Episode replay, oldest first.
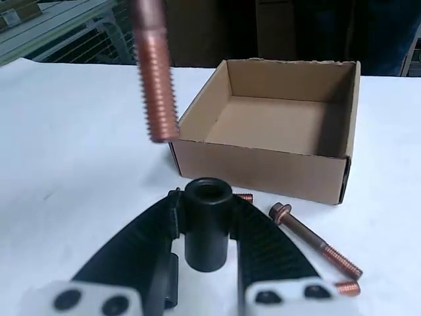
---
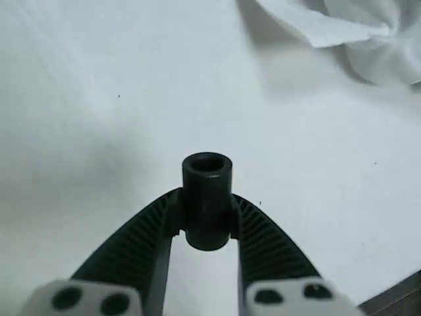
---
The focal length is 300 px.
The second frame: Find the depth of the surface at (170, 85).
17.8 centimetres
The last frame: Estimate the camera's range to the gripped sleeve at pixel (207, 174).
11.7 centimetres
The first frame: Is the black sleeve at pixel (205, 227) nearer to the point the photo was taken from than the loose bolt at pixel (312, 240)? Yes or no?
yes
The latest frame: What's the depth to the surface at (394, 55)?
17.8 centimetres
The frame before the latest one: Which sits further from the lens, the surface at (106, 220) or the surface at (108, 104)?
the surface at (108, 104)
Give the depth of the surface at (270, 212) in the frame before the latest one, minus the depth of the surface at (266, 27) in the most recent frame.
9.0 centimetres
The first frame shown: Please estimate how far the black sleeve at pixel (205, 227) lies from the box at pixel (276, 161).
14.6 centimetres
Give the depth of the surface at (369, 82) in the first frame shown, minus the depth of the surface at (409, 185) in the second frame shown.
19.4 centimetres
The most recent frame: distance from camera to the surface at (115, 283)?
8.2 centimetres
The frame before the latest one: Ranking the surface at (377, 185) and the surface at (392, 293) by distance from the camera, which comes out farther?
the surface at (377, 185)
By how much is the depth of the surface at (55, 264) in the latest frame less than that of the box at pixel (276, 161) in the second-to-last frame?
7.6 centimetres
